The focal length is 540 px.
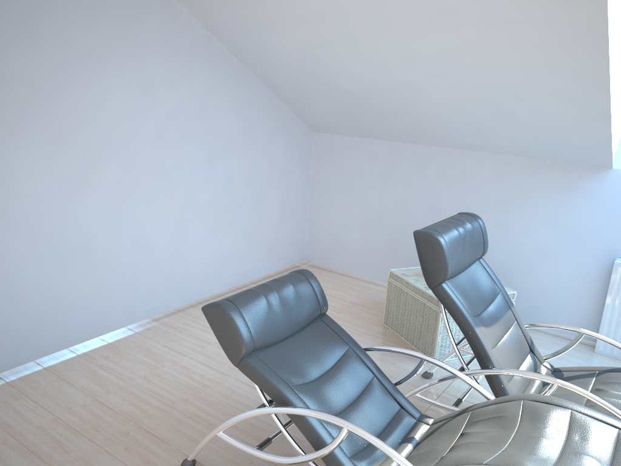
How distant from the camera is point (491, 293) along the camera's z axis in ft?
10.8

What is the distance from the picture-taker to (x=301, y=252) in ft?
20.0

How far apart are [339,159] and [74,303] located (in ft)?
9.85

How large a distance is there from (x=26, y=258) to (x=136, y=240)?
852 millimetres

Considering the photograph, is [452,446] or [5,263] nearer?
[452,446]

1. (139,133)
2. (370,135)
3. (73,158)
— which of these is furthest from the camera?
(370,135)

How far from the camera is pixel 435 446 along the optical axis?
7.91 feet

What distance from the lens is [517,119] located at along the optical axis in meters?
4.01

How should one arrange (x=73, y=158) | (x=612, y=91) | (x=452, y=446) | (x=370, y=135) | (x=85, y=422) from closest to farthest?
(x=452, y=446), (x=85, y=422), (x=612, y=91), (x=73, y=158), (x=370, y=135)

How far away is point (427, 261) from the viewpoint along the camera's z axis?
2916 mm

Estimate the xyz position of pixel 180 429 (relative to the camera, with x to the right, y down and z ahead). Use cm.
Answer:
(-75, 114, 311)

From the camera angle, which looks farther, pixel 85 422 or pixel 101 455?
pixel 85 422

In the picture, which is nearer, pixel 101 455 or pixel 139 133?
pixel 101 455

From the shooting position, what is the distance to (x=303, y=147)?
5.72 meters

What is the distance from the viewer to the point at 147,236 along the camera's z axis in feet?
13.9

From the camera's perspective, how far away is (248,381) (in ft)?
12.0

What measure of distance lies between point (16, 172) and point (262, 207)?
2.45 m

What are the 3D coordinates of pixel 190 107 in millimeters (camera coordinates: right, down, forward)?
(-968, -1017, 4345)

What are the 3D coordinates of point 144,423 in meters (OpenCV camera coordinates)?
(-0.97, 1.11, 3.14)

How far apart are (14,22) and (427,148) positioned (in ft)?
11.4

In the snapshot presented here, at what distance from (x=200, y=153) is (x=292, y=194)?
142 cm

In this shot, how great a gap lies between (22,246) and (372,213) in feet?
10.8

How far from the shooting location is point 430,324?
4107 mm
